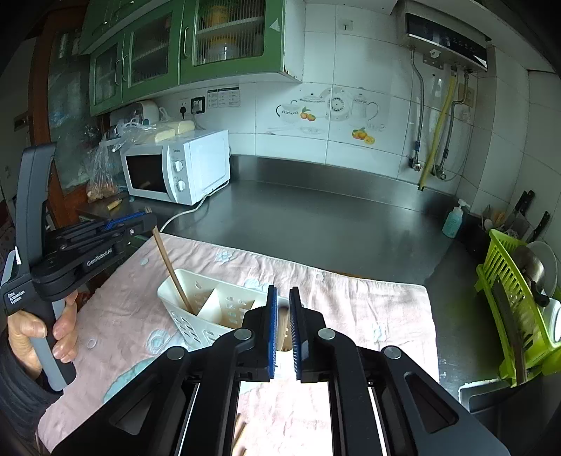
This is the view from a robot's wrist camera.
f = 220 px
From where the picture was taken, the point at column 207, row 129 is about 948 mm away.
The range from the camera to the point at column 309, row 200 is 865 mm.
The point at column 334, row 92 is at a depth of 713 mm.
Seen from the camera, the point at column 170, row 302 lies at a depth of 249 mm.
